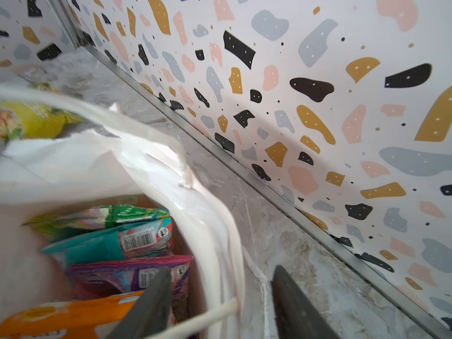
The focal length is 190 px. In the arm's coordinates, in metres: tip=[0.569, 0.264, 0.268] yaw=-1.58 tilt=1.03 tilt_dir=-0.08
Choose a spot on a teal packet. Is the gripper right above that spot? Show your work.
Teal packet: pixel (136, 239)
Going straight down, the gripper lands at: (205, 289)
Offset right in the image ~ -0.083 m
Offset up in the image ~ 0.042 m
Image right, in the arm's axes = (cos(yaw), sin(yaw)) = (cos(-1.58), sin(-1.58)) = (-0.009, -1.000)
Image up, in the arm's axes = (-sin(yaw), cos(yaw)) = (1.000, -0.009)
Move = offset right * image right + offset up * image up = -0.083 * (-0.009, -1.000) + 0.042 * (1.000, -0.009) = (0.043, 0.083) m
New position = tip + move = (0.569, 0.264) + (0.043, 0.083) = (0.612, 0.347) m
Length of the move = sqrt(0.043**2 + 0.083**2) = 0.093 m
Lined up (within 0.02 m)? 0.093 >= 0.02, so no
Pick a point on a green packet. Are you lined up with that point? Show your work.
Green packet: pixel (61, 226)
Going straight down, the gripper lands at: (205, 289)
Offset right in the image ~ -0.156 m
Offset up in the image ~ 0.048 m
Image right, in the arm's axes = (cos(yaw), sin(yaw)) = (cos(-1.58), sin(-1.58)) = (-0.009, -1.000)
Image up, in the arm's axes = (-sin(yaw), cos(yaw)) = (1.000, -0.009)
Move = offset right * image right + offset up * image up = -0.156 * (-0.009, -1.000) + 0.048 * (1.000, -0.009) = (0.049, 0.156) m
New position = tip + move = (0.569, 0.264) + (0.049, 0.156) = (0.618, 0.420) m
Length of the move = sqrt(0.049**2 + 0.156**2) = 0.164 m
Lined up (within 0.02 m)? 0.164 >= 0.02, so no
